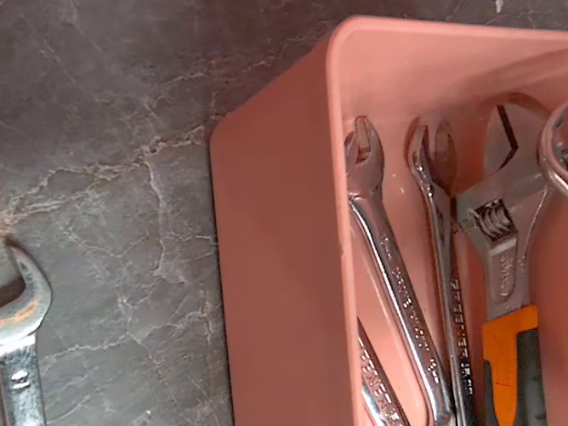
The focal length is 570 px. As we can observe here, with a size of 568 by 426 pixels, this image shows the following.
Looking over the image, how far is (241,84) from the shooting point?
236 millimetres

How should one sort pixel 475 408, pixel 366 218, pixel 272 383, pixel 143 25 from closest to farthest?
1. pixel 272 383
2. pixel 143 25
3. pixel 366 218
4. pixel 475 408

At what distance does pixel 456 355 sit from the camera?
290 millimetres

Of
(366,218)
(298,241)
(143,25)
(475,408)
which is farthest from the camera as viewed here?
(475,408)

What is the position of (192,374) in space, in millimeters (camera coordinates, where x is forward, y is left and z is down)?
(216, 37, 59)

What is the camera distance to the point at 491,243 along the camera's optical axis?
28.1 cm

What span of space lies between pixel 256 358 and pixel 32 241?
8.7 cm

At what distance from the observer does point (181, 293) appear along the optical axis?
215 mm

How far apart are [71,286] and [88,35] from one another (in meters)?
0.083

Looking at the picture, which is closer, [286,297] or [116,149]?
[286,297]

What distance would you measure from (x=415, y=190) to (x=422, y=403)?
0.096 meters

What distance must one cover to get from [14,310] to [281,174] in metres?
0.095

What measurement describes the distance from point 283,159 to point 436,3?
0.165m

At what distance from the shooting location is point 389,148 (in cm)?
27.8

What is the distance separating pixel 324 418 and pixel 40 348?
0.098 metres

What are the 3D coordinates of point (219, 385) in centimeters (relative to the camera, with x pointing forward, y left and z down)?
(22.3, 2.7, 6.5)

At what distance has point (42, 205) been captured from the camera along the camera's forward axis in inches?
7.38

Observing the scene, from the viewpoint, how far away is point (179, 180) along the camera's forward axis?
0.715 feet

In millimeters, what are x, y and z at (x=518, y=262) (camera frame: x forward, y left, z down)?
(276, -102, 23)

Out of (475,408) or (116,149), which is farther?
(475,408)

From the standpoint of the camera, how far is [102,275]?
19.8 centimetres

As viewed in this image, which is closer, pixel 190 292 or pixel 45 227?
pixel 45 227

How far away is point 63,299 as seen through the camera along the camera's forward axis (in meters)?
0.189
